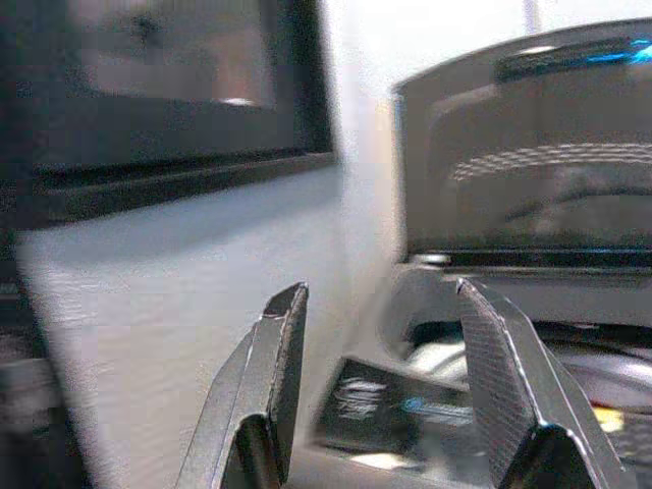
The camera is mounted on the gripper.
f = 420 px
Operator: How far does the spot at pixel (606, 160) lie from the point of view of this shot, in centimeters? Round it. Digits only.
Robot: 49
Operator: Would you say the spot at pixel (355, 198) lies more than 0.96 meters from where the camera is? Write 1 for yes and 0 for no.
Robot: 0
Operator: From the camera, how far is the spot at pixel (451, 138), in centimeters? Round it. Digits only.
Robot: 55
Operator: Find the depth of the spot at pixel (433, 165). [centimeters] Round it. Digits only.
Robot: 57
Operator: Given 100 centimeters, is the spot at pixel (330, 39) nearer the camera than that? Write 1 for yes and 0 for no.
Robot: 1
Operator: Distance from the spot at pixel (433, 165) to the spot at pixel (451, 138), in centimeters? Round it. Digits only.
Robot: 4
